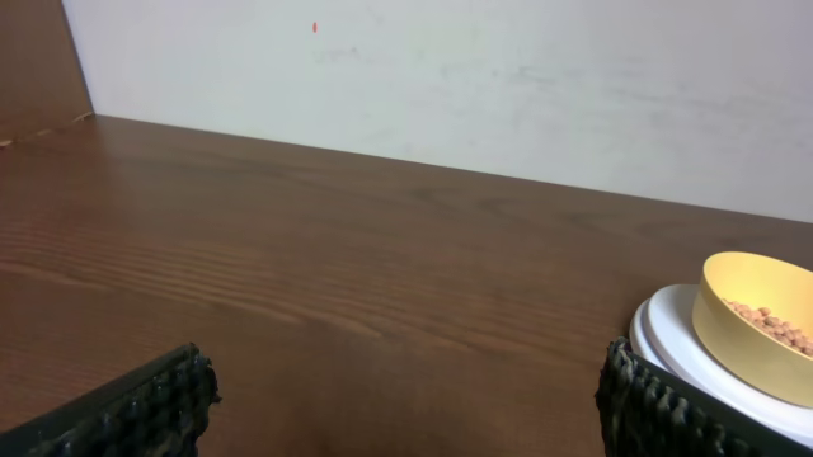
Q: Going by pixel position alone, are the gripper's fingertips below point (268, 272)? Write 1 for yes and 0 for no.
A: 1.
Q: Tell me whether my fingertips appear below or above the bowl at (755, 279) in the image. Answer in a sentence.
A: In the image, the fingertips are below the bowl at (755, 279).
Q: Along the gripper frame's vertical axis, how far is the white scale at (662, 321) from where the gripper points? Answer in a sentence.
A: The up/down offset of the white scale at (662, 321) from the tool axis, in the tool frame, is 0.129 m down.
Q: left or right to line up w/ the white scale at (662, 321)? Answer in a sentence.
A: To bring the tool in line with the white scale, nudge it right.
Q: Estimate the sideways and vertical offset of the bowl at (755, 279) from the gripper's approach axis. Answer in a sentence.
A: To center the bowl at (755, 279) on the tool axis, the gripper moves 0.272 m right and 0.106 m down.
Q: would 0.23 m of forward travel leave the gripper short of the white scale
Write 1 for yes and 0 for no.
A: 0
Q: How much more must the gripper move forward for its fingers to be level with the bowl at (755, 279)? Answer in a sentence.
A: Depth-wise, along the approach, the bowl lies in front of the fingers by 0.201 m.
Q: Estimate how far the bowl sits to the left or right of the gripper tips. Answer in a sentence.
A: The arm's lateral step to align the jaws with the bowl is 0.272 m right.
